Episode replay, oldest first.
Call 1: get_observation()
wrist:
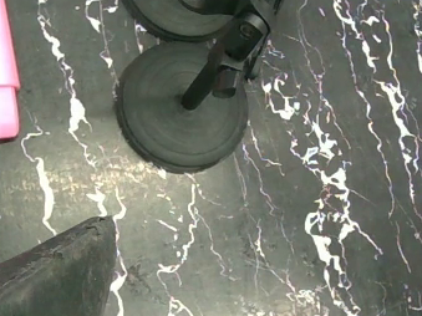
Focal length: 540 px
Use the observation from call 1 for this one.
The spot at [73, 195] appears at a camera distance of 17.5 inches.
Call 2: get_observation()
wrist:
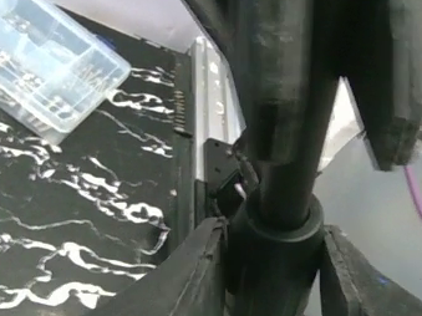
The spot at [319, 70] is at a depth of 3.3 inches.
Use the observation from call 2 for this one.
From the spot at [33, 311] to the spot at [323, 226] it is 16.4 inches.
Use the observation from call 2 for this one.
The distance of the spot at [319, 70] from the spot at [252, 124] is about 0.7 inches.
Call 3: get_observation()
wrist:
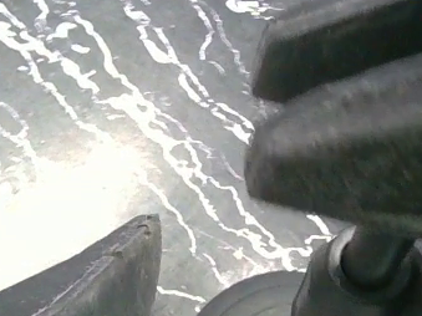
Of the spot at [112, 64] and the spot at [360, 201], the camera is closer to the spot at [360, 201].
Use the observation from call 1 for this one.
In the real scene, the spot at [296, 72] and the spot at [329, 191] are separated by 4.7 inches, point to point.
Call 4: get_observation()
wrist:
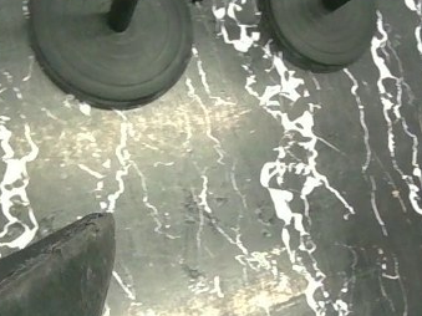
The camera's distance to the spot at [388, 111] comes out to 18.8 inches.
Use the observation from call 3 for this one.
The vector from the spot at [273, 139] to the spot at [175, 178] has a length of 15.6 inches.
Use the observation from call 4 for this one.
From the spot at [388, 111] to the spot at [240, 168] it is 6.1 inches.
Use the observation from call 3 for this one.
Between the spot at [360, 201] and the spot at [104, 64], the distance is 16.6 inches.
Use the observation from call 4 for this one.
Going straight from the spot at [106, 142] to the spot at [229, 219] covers 4.3 inches.
